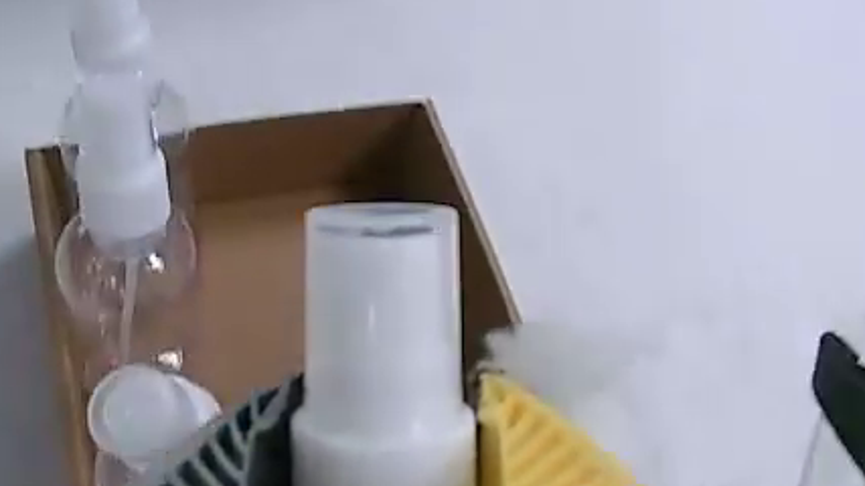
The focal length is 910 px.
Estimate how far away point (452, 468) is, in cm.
11.3
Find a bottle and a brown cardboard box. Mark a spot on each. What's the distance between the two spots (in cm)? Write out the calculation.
Bottle: at (122, 256), depth ≈ 23.7 cm
Brown cardboard box: at (254, 175), depth ≈ 35.8 cm
Gap across the image ≈ 3.1 cm
Depth gap = 35.8 - 23.7 = 12.1 cm
Straight-line distance = sqrt(gap across the image^2 + depth gap^2) = sqrt(3.1^2 + 12.1^2) = 12.5 cm
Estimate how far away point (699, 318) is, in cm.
40.0
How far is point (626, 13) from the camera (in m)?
0.492
